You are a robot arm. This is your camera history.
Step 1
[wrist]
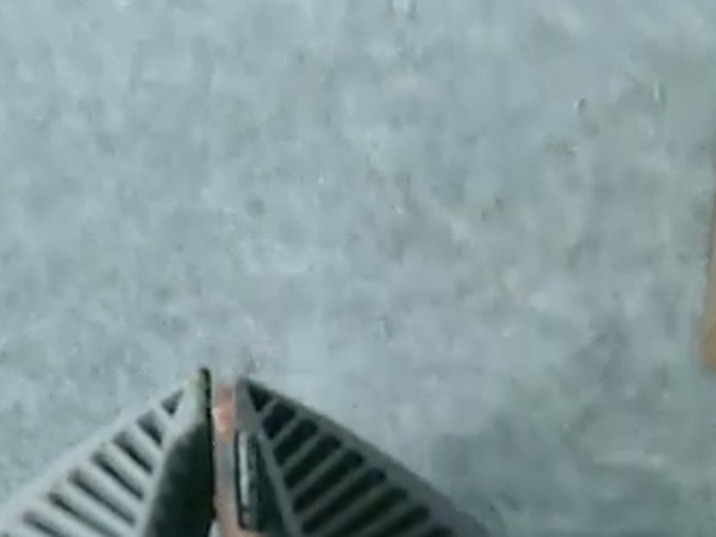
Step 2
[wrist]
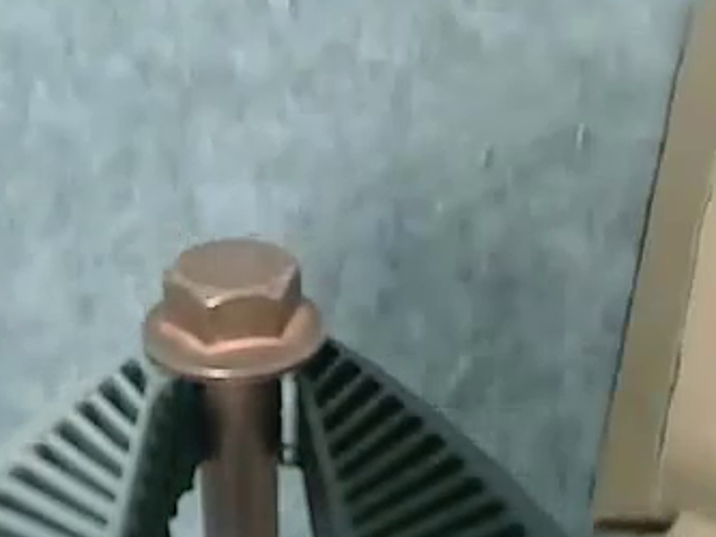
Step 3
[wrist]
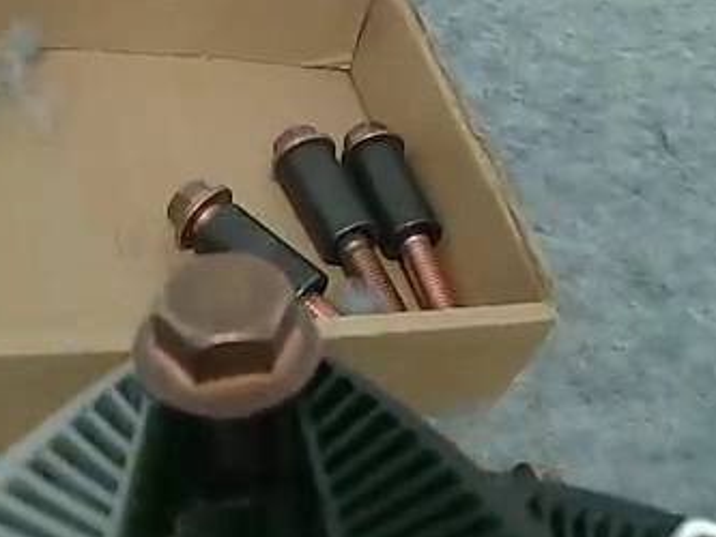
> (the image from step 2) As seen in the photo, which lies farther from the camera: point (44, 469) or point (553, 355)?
Point (553, 355).
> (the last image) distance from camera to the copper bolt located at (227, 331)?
111 mm.
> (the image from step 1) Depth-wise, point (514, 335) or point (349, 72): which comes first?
Point (514, 335).
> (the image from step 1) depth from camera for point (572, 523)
231 mm.
